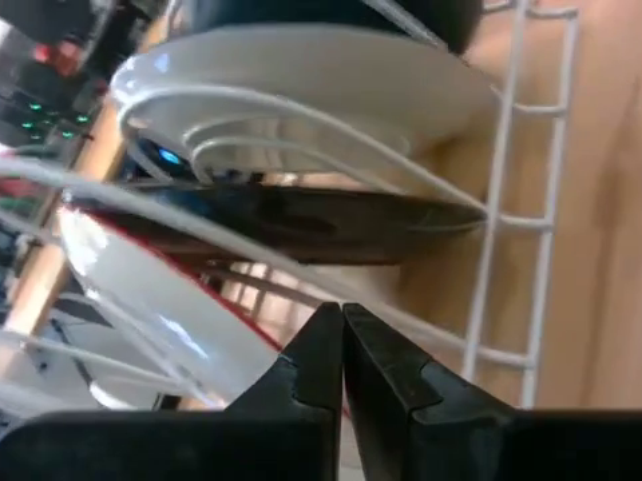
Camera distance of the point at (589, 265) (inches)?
About 8.2in from the camera.
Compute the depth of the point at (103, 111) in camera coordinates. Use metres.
About 2.250m.
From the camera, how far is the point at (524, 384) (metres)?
About 0.207m from the camera.
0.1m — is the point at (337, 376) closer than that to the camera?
yes
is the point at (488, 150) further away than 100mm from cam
yes
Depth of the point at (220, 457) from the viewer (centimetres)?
That's 3.5cm.
